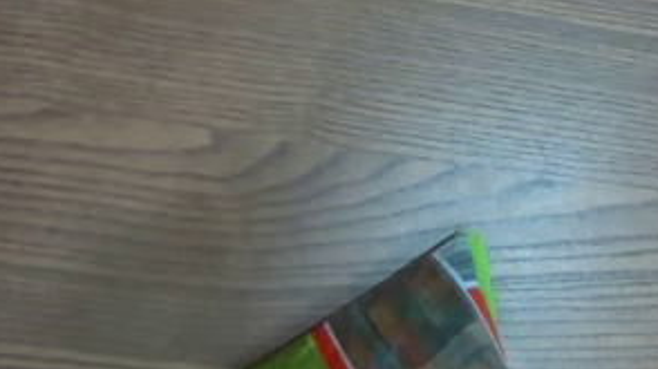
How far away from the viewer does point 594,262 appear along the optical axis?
1.272 ft

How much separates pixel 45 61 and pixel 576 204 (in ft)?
0.962

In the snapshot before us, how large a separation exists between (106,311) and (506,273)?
8.31 inches

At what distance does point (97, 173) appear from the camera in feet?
1.329

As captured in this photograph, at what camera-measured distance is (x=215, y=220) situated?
1.310 ft

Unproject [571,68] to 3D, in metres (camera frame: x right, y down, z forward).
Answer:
(0.138, -0.067, 0.401)

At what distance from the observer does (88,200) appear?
40.3cm

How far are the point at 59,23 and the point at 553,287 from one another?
0.299 meters

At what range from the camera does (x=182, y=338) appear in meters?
0.393

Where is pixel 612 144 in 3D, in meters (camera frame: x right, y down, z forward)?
(0.161, -0.023, 0.395)

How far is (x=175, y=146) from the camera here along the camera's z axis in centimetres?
40.5

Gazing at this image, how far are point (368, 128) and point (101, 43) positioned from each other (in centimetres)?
14.6

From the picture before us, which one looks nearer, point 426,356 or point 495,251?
point 426,356

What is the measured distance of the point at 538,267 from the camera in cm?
38.9

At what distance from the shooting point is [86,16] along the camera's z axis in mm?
415

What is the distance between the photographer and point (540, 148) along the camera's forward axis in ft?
1.301

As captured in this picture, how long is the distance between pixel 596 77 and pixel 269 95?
0.183 meters

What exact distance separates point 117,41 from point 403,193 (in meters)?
0.171

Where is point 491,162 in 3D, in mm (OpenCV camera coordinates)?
(91, -12, 397)
